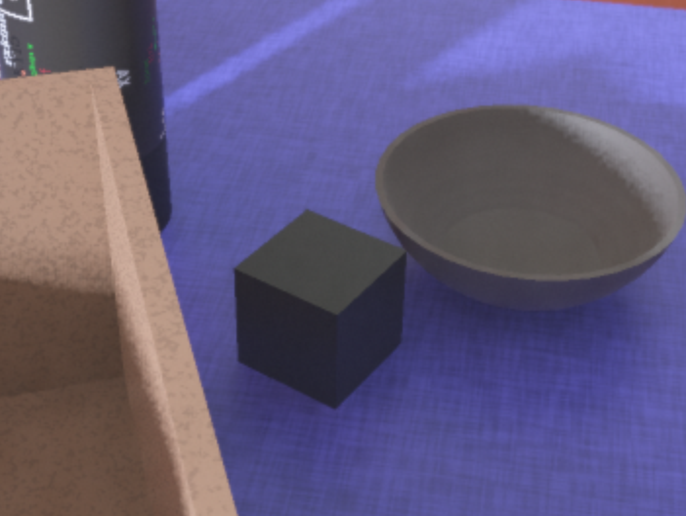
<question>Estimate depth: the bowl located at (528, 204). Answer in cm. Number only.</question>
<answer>53.0</answer>
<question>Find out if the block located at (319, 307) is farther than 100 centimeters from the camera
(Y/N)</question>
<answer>N.</answer>
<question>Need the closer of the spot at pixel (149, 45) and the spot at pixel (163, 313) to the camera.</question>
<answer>spot at pixel (163, 313)</answer>
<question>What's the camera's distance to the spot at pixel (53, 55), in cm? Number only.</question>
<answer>45.1</answer>
